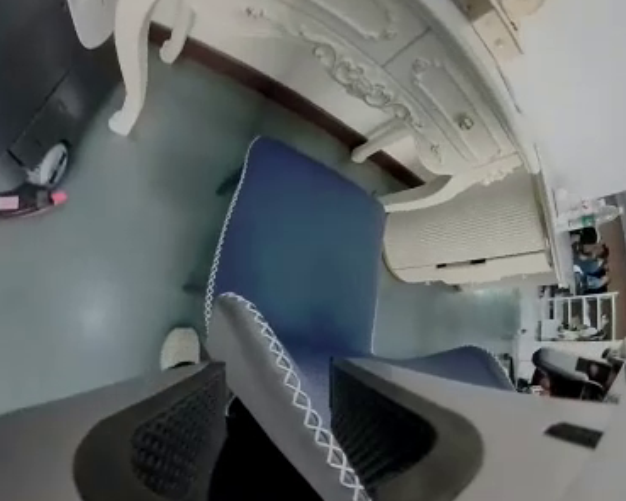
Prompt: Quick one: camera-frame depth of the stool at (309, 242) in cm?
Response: 49.4

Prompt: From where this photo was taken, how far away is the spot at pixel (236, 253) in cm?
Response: 40.9

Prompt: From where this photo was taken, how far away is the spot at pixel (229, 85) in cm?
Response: 90.2

